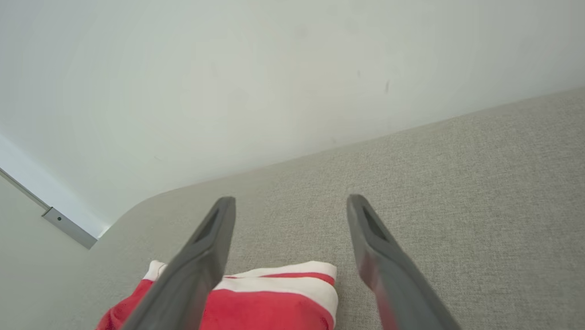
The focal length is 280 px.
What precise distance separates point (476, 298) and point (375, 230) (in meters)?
0.105

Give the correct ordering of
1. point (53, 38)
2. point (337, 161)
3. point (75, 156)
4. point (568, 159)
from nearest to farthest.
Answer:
point (568, 159) → point (337, 161) → point (53, 38) → point (75, 156)

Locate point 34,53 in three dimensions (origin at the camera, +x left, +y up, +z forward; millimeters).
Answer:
(566, 244, 639)

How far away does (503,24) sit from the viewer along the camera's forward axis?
13.88 inches

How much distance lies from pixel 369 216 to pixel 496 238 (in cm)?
12.6

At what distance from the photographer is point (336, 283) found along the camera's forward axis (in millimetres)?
200

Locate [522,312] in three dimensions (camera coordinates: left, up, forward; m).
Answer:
(-0.118, -0.075, 0.129)

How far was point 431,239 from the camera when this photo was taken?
0.620 ft

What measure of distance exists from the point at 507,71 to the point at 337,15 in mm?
243

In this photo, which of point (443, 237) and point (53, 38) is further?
point (53, 38)

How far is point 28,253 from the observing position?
87.3cm

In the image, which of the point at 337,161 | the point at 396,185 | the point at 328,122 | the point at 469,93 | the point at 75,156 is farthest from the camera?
the point at 75,156

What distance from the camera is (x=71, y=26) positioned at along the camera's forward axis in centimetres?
56.7

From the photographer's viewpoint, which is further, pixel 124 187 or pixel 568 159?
pixel 124 187

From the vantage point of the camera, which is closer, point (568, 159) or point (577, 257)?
point (577, 257)

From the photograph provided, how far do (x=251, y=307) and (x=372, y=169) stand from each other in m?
0.189

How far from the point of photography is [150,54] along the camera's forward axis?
0.545 metres

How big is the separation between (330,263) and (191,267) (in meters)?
0.161

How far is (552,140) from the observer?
8.13 inches

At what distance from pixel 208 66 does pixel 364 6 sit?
0.279 m

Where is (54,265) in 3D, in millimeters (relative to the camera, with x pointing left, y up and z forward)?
(808, -337, 918)

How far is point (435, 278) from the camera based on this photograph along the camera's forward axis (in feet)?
0.542

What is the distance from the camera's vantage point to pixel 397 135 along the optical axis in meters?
0.336
